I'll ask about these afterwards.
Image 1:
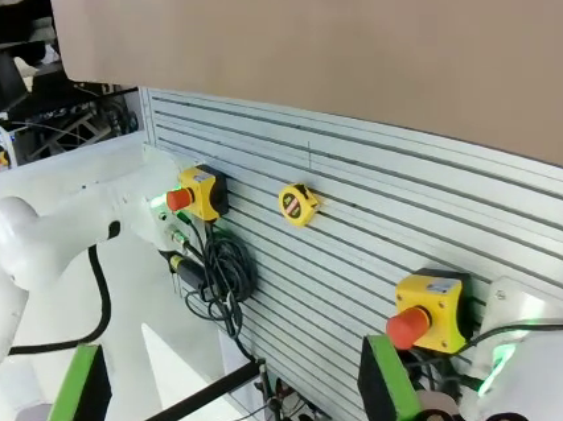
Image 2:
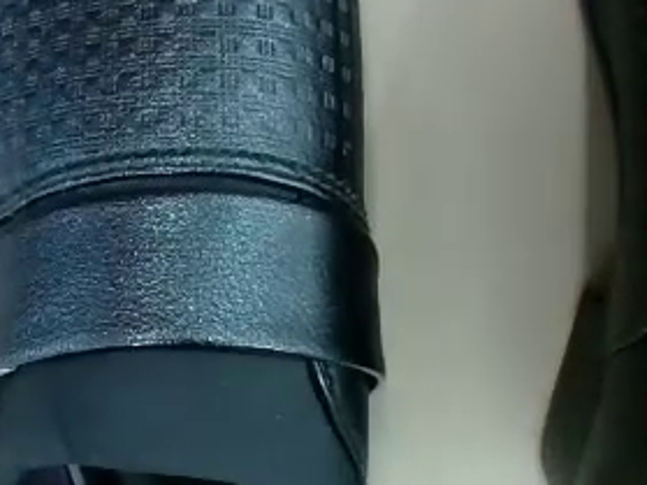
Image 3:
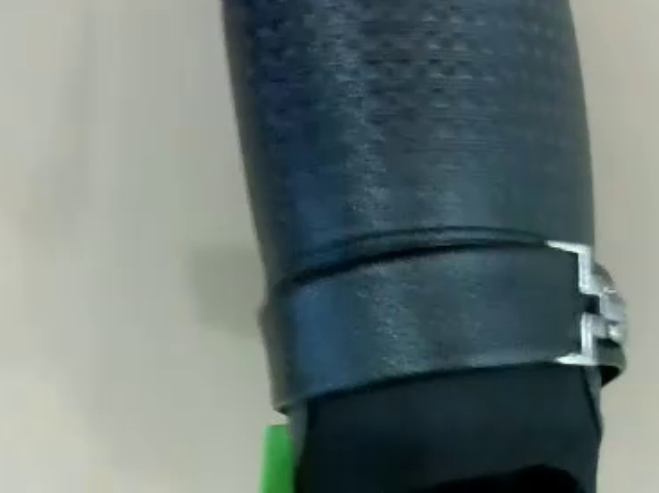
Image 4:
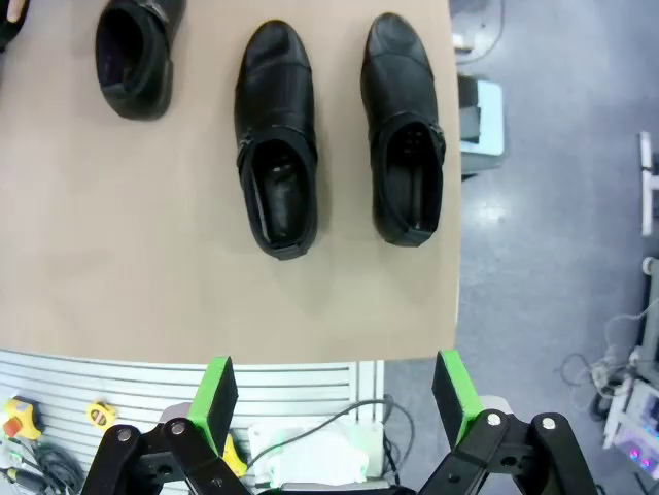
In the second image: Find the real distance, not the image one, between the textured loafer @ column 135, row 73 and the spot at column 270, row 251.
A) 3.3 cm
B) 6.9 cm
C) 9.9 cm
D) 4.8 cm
A
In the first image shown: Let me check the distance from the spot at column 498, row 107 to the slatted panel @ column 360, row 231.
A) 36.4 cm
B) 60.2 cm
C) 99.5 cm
A
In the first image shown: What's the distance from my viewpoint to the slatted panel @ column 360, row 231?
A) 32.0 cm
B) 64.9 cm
B
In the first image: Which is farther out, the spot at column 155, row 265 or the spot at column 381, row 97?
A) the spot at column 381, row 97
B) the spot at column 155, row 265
B
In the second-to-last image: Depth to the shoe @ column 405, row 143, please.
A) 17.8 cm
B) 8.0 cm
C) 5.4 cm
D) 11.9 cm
D
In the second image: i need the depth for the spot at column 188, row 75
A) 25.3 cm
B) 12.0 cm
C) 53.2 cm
B
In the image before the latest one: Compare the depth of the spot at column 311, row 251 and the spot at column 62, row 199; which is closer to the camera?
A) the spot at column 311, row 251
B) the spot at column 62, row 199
A
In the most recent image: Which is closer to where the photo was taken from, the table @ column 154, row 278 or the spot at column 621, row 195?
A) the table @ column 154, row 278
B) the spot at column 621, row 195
A
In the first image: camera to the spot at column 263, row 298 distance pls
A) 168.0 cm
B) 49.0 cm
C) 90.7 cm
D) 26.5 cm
C
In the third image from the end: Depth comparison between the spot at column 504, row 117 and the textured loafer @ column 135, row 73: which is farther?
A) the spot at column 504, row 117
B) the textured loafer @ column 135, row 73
A
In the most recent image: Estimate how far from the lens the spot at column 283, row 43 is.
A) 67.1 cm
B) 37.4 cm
B
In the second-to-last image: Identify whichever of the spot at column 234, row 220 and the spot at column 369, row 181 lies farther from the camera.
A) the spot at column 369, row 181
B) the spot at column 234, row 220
B
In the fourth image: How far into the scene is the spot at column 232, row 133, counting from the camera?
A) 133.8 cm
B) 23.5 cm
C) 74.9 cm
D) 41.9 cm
D
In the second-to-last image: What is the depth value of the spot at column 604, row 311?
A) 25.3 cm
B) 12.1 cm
B
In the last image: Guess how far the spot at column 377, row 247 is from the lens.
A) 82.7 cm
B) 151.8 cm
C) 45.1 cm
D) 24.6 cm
C
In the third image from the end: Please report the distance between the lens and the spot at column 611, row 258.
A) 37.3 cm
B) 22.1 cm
B
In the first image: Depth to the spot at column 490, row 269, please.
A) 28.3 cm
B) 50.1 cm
B
